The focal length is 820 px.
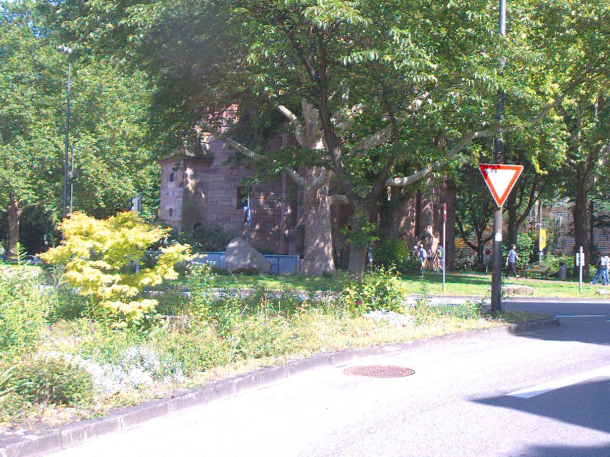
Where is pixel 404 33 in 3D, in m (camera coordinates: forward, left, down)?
(10.49, -1.28, -2.40)

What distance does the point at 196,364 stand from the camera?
8.20 m

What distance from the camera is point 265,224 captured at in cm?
5115

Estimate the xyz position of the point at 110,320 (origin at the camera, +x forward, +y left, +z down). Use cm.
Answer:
(928, 217, 98)

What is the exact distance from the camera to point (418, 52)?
394 inches

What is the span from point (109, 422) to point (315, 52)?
28.4 feet

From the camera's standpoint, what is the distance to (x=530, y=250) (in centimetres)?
7594

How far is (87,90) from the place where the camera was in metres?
72.5

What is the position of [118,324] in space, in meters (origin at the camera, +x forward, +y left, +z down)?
(11.06, 2.49, 1.22)

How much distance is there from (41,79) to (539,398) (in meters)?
74.6

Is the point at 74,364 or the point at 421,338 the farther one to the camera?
the point at 421,338

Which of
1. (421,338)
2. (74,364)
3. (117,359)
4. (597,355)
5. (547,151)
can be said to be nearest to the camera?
(74,364)

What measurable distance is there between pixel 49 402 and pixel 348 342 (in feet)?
14.6

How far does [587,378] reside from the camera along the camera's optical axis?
29.2 feet

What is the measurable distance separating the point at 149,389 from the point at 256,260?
1019 inches

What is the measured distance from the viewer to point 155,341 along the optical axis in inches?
386

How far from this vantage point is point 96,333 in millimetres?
10057

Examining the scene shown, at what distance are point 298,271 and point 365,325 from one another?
19.5m

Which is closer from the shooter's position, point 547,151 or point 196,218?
point 547,151

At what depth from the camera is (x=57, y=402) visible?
689 cm

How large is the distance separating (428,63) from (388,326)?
12.2 feet

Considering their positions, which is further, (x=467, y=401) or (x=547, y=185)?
(x=547, y=185)

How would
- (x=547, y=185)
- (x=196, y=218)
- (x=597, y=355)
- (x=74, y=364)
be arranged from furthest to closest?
(x=547, y=185)
(x=196, y=218)
(x=597, y=355)
(x=74, y=364)
